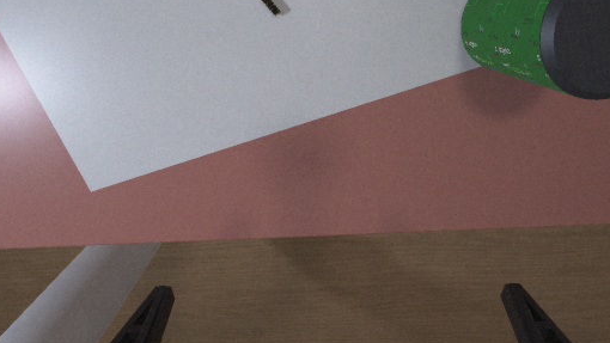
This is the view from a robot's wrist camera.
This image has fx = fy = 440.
Prompt: Along the viewing direction, how far away is the can @ [575, 25]?
[A] 18.9 cm
[B] 26.9 cm
Response: [A] 18.9 cm

Prompt: Depth estimate for pixel [10, 267], please.
[A] 199.2 cm
[B] 128.0 cm
[C] 310.0 cm
Response: [B] 128.0 cm

Prompt: Can you see whether pixel [298, 341] or pixel [105, 243] is farther from the camera?
[A] pixel [105, 243]
[B] pixel [298, 341]
Response: [B] pixel [298, 341]

Prompt: Pixel [244, 201] — depth?
[A] 35.6 cm
[B] 76.0 cm
Response: [A] 35.6 cm

